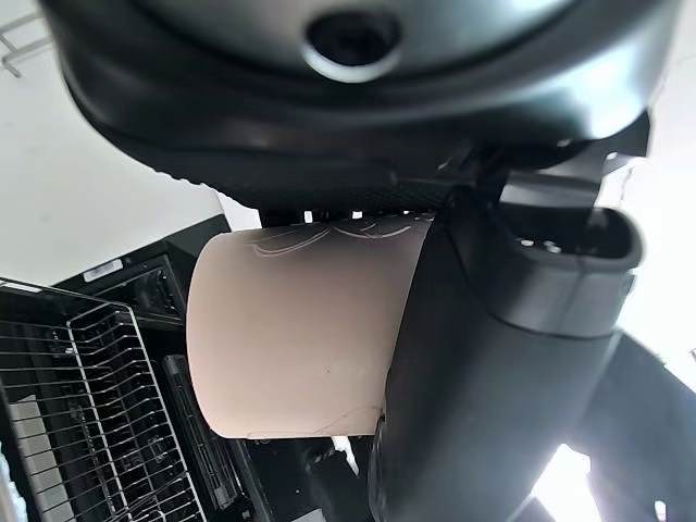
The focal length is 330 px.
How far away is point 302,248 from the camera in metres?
0.096

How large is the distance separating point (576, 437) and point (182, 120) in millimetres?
95

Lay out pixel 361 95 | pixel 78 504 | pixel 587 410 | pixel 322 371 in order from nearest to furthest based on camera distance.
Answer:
1. pixel 361 95
2. pixel 587 410
3. pixel 322 371
4. pixel 78 504

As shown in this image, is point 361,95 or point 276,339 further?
point 276,339

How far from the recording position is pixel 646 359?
0.064 meters

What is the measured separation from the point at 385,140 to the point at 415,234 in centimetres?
4.1

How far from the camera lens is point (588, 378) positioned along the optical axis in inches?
2.40

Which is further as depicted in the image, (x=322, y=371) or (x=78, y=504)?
(x=78, y=504)

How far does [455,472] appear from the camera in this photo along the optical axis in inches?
2.89

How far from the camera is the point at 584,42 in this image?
0.040m

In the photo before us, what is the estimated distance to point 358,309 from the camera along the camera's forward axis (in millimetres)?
89

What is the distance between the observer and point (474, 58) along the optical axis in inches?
1.70

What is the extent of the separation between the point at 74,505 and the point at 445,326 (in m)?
0.599

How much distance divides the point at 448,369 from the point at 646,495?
0.159 ft

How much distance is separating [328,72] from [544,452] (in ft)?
0.265

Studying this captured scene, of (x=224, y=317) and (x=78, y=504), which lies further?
(x=78, y=504)

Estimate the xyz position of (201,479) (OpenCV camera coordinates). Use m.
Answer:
(-0.220, 0.279, 0.449)

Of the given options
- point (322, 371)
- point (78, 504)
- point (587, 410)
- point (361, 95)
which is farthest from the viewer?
point (78, 504)

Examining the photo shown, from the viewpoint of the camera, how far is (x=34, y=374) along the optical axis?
440 mm

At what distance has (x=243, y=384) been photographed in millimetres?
93

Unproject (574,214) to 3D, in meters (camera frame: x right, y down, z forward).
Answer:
(0.037, -0.010, 0.057)

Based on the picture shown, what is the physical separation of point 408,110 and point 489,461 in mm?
70

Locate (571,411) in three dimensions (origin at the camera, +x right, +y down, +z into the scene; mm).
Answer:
(40, 27, 64)
